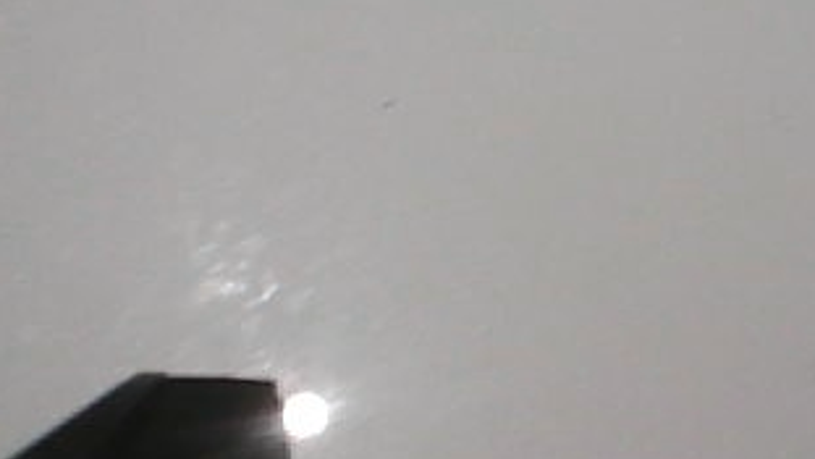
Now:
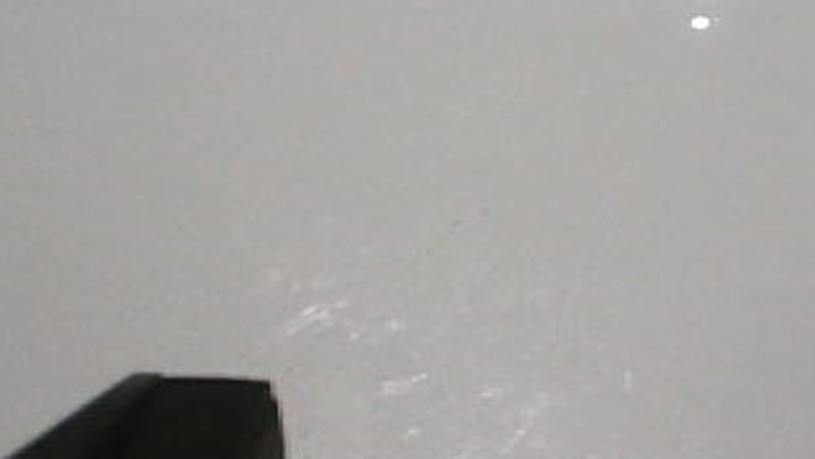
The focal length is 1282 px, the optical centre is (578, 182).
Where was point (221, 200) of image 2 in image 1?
out of view
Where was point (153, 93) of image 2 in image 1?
out of view
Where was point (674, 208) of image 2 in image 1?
out of view
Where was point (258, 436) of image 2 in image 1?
on the gripper
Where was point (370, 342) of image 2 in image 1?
out of view
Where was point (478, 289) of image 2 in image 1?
out of view
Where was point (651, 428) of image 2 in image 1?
out of view
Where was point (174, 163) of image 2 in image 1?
out of view
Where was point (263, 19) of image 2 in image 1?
out of view
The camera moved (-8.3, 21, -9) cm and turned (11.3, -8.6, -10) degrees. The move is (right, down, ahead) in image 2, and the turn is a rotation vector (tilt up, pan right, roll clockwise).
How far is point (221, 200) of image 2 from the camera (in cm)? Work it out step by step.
Same point in image 1: out of view, so can't triangulate
Depth by eye: about 52.0 cm
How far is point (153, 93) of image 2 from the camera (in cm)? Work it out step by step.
Same point in image 1: out of view, so can't triangulate
Depth by eye: about 57.2 cm
